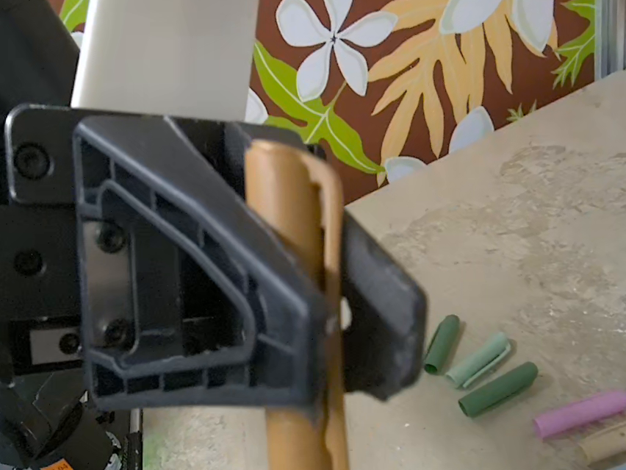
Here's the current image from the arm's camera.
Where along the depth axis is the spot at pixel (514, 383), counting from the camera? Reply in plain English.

The camera is 35.6 centimetres from the spot at pixel (514, 383).

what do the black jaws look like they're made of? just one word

plastic

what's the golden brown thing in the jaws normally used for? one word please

writing

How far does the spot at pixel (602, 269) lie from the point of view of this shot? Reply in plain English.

Maybe 44.1 centimetres.

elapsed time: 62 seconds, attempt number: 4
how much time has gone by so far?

62 seconds have gone by.

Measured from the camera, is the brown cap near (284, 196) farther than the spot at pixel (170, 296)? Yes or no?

no

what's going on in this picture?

a black gripper is holding a golden brown pen with a clip above a beige surface where some green, pink and tan caps are lying, with a brown floral pattern behind.

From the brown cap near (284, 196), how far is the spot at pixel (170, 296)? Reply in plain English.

I get 4.7 centimetres.

